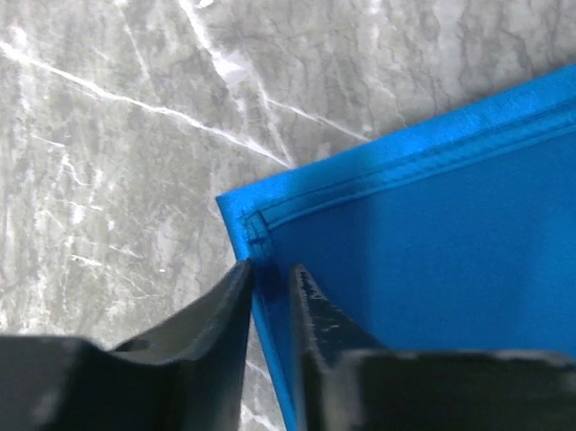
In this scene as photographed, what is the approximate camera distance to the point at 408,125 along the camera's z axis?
0.148 m

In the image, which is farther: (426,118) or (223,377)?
(426,118)

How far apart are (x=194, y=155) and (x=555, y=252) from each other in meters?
0.136

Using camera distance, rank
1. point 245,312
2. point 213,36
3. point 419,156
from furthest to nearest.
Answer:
1. point 213,36
2. point 419,156
3. point 245,312

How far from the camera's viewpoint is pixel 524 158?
0.428 ft

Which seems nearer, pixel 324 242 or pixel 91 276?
pixel 324 242

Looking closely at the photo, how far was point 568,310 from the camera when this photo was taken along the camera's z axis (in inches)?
5.01

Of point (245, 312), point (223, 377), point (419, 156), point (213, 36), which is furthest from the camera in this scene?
point (213, 36)

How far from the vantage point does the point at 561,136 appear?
0.419ft

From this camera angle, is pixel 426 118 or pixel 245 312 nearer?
pixel 245 312

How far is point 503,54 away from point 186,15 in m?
0.126

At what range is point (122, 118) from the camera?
183mm

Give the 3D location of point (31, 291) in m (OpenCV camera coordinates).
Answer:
(-0.124, 0.037, 0.195)

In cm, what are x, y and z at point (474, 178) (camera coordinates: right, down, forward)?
(6.1, -1.2, 13.5)

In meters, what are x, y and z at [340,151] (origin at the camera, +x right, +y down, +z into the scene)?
(0.020, -0.024, 0.154)

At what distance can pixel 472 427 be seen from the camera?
29 millimetres

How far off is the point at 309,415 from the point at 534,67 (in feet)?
0.455

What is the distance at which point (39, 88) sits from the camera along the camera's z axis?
0.649 ft

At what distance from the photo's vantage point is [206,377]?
6.4 centimetres

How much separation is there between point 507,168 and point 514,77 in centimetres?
3.3

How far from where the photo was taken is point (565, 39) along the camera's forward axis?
0.442ft

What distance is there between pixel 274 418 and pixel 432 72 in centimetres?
14.2

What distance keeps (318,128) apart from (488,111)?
59 millimetres
